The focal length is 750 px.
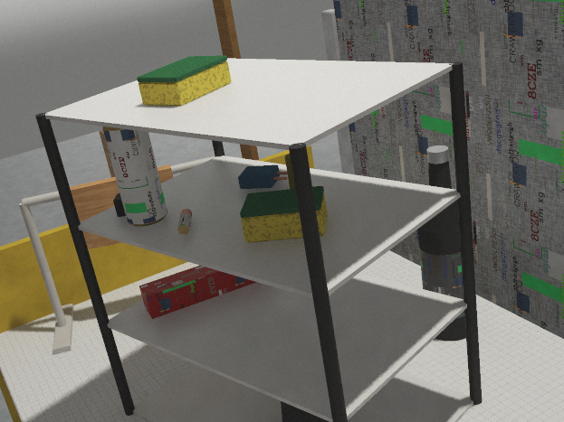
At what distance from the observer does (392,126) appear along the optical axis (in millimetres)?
1549

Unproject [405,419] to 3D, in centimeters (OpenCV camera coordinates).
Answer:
(16.4, 27.9, 99.7)

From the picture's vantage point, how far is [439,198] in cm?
88.8

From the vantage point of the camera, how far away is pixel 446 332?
1.152 metres

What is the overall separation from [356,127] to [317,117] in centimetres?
95.6

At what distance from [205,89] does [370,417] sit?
1.603 feet

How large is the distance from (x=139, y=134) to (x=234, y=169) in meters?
0.217

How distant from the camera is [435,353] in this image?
1.132 meters

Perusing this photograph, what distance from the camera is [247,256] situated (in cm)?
82.5

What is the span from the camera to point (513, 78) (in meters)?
1.213

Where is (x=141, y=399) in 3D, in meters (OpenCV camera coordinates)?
(-0.215, 0.289, 1.139)

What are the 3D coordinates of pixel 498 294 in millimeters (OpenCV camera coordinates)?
(409, 158, 1422)

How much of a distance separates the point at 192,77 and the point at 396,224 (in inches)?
11.31

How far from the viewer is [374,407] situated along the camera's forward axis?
1.029m

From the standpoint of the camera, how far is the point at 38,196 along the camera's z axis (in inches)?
50.27

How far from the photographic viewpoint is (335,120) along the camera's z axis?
71.1 centimetres
